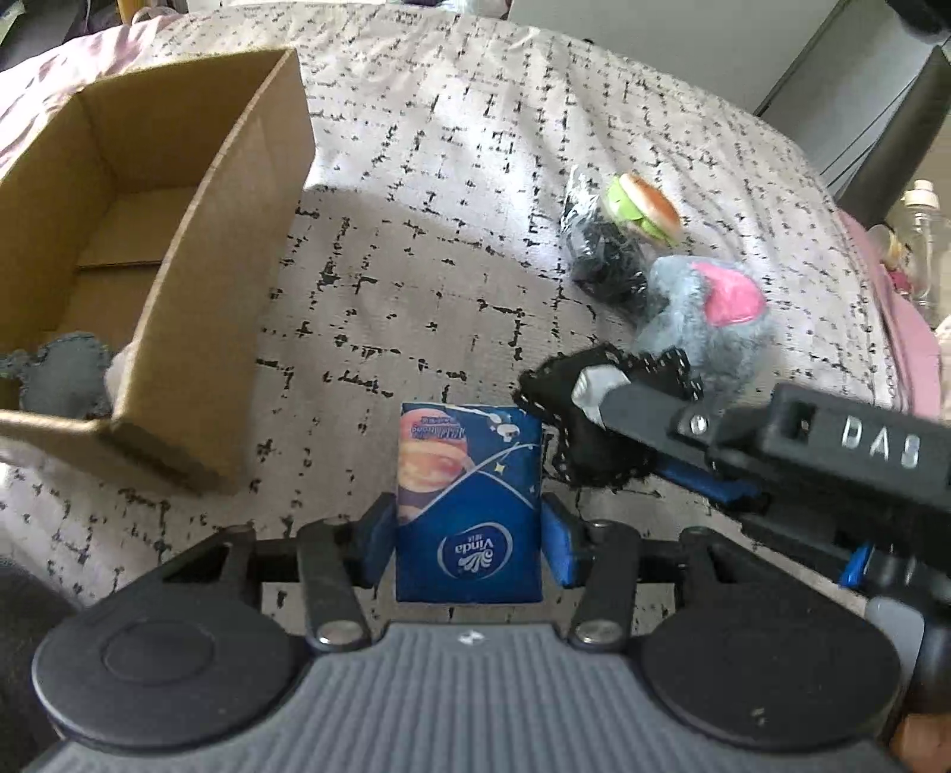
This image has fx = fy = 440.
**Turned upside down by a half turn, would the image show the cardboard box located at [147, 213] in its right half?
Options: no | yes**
yes

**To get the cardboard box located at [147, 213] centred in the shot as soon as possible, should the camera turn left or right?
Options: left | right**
left

